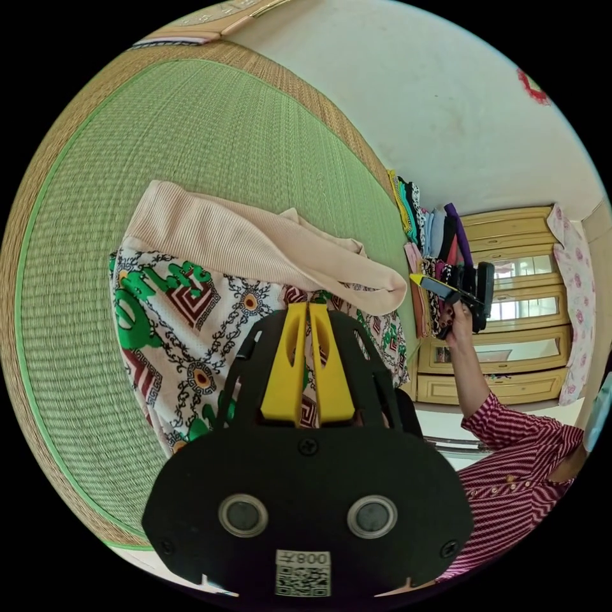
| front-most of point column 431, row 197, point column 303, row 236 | point column 303, row 236 |
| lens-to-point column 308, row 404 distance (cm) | 21 |
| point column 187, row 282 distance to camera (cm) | 13 |
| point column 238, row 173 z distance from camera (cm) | 19 |
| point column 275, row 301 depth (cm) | 19 |
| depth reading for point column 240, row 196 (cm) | 19 |
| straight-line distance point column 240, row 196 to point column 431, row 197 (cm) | 169 |
